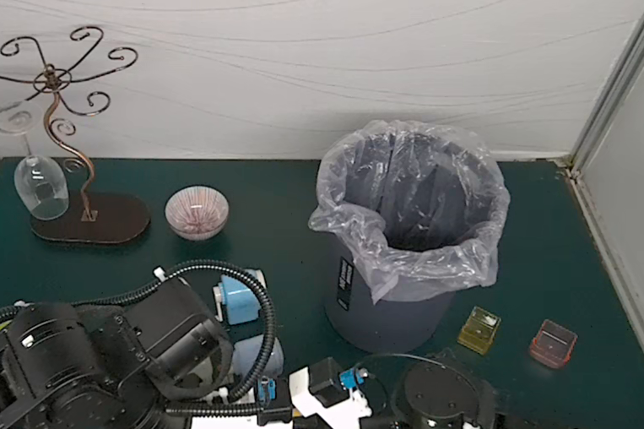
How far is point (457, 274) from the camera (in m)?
0.732
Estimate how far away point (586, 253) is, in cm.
112.4
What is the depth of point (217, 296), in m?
0.963
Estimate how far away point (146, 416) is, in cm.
48.1
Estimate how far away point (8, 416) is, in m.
0.388
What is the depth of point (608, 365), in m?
0.965
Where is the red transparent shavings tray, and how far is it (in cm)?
(553, 345), 97.5 cm
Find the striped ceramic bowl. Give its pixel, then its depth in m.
(196, 212), 1.135 m
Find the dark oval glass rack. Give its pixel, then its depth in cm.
(120, 219), 113.3 cm
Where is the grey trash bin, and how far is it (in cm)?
(406, 326), 98.4 cm
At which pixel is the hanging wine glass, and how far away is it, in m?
(40, 186), 0.914 m
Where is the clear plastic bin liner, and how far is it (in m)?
(414, 206), 0.973 m
